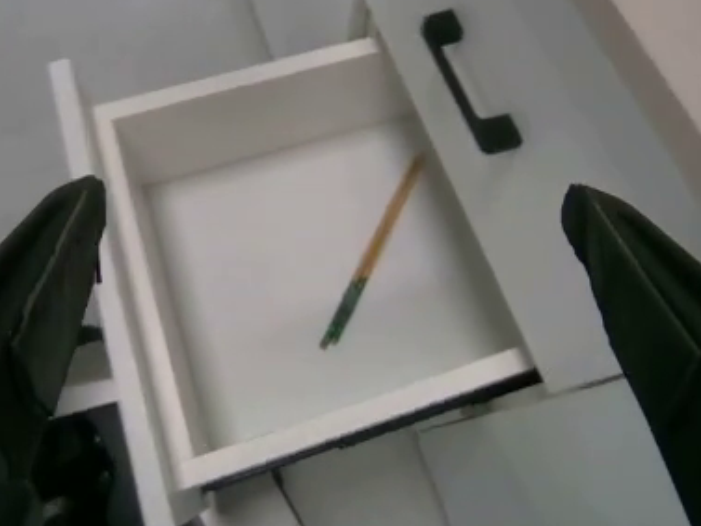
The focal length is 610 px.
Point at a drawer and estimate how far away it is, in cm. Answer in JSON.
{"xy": [248, 160], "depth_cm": 66.0}
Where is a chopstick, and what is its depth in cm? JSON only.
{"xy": [367, 263], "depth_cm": 64.5}
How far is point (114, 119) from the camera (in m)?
0.54
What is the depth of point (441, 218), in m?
0.67
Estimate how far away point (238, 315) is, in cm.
61.8
